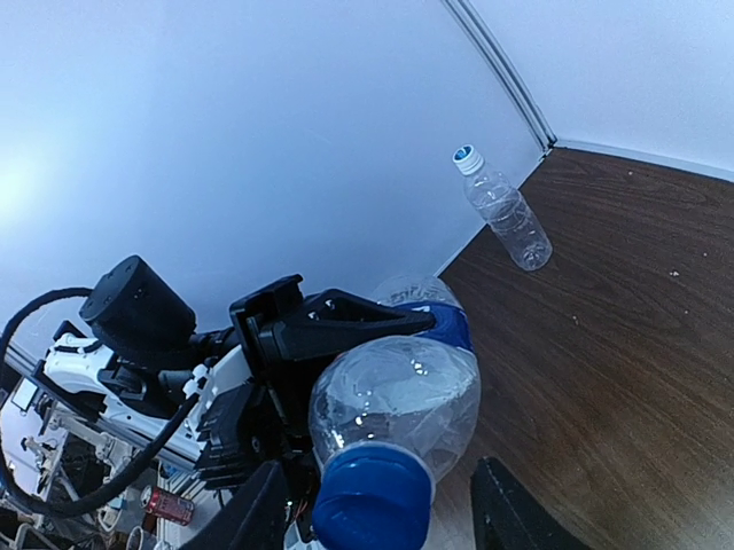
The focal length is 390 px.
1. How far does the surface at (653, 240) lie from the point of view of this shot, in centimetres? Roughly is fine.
Roughly 42 centimetres from the viewpoint.
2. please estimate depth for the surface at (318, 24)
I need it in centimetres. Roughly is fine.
The surface at (318, 24) sits about 52 centimetres away.
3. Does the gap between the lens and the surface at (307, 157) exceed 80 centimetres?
No
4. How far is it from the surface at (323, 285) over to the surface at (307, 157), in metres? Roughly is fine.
Estimated: 0.22 metres.
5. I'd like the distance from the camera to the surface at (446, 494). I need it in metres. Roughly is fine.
Approximately 0.40 metres.
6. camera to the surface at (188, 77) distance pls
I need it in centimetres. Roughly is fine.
Its depth is about 49 centimetres.
